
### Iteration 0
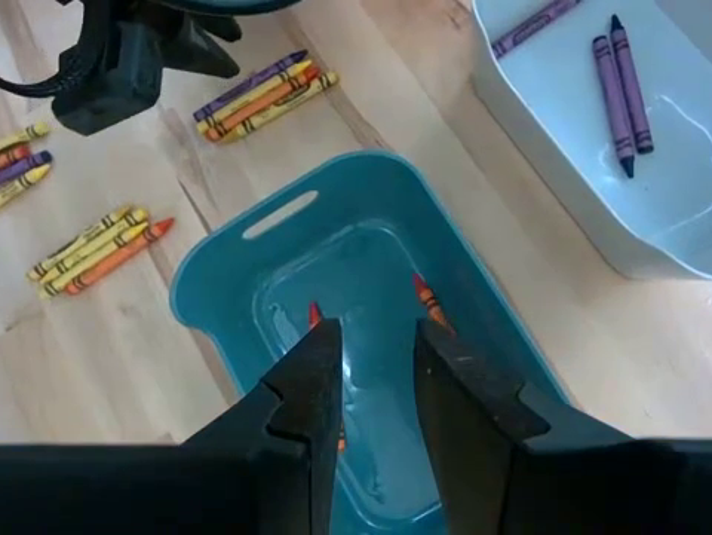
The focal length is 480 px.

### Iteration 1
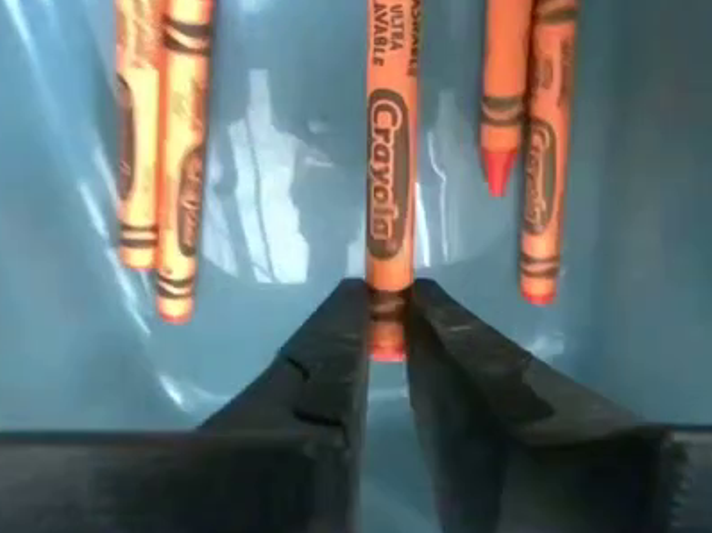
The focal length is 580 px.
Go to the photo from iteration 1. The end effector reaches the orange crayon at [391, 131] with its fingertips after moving zero centimetres to the left, four centimetres up and zero centimetres back.
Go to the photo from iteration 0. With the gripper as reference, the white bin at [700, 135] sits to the right.
